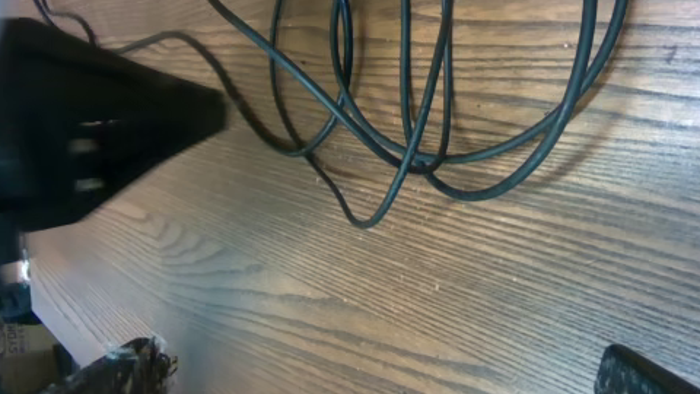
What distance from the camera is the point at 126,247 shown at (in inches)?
20.12

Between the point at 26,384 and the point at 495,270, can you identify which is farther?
the point at 26,384

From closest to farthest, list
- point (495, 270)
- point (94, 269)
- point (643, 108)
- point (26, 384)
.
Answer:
1. point (643, 108)
2. point (495, 270)
3. point (94, 269)
4. point (26, 384)

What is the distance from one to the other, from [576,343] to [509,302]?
0.104ft

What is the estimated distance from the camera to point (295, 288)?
0.32m

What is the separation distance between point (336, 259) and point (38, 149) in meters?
0.16

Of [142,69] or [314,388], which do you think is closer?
[142,69]

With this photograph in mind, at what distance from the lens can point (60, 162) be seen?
168mm

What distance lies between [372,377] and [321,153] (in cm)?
13.3

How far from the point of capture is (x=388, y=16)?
235 mm

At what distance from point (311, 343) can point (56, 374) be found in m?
3.69

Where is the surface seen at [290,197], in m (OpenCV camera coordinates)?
(-0.037, 0.000, 0.307)

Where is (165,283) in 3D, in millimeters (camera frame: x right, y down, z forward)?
(-170, 81, 455)

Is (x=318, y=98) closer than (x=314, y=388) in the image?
Yes

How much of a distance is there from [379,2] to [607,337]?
18.6 centimetres

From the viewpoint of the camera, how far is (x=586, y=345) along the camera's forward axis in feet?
0.60

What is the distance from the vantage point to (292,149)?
0.986 feet

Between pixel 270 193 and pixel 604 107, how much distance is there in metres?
0.21

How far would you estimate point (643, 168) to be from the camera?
0.531ft

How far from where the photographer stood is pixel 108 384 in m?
0.08

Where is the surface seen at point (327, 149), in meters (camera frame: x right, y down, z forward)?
(-0.012, -0.028, 0.278)

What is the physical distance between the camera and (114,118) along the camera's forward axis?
183 millimetres

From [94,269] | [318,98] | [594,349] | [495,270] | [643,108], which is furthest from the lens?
[94,269]
